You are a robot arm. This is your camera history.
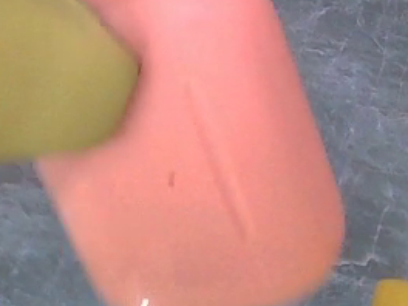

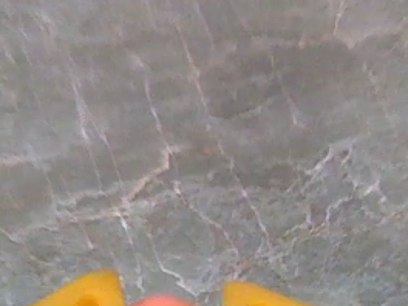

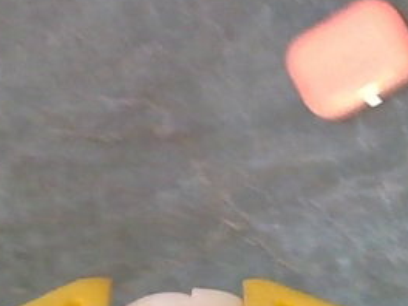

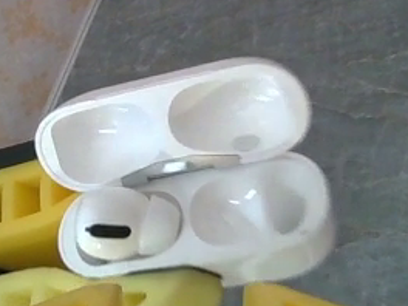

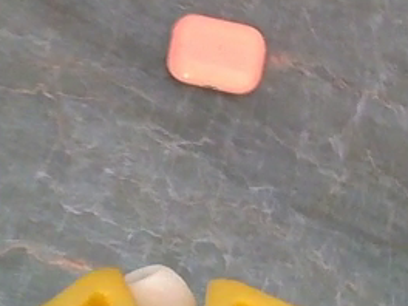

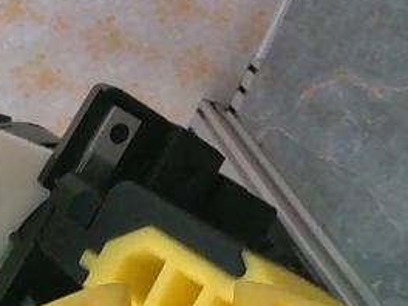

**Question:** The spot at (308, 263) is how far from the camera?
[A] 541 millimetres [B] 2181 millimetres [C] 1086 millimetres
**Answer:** [A] 541 millimetres

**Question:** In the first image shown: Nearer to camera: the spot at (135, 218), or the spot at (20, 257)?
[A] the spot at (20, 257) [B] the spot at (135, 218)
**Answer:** [B] the spot at (135, 218)

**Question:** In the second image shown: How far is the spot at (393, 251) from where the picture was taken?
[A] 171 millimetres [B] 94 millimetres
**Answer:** [A] 171 millimetres

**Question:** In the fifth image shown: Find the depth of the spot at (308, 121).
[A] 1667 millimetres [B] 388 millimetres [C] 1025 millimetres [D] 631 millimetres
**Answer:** [B] 388 millimetres

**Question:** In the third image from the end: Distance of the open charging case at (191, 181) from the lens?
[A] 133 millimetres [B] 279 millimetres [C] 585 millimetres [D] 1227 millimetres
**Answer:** [A] 133 millimetres

